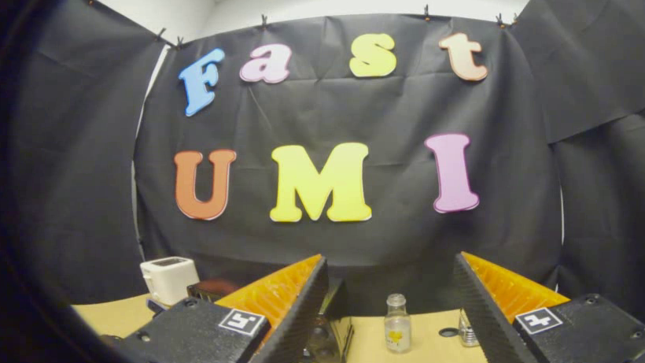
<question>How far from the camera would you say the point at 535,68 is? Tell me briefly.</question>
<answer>I'd say 685 mm.</answer>
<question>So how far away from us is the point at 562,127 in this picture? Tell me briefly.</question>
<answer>The camera is 579 mm from the point at 562,127.</answer>
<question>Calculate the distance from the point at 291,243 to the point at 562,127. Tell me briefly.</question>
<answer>About 1111 mm, straight-line.</answer>
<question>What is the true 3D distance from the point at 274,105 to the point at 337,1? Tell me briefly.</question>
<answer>The distance is about 1264 mm.</answer>
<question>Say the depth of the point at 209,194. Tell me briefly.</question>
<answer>Depth: 951 mm.</answer>
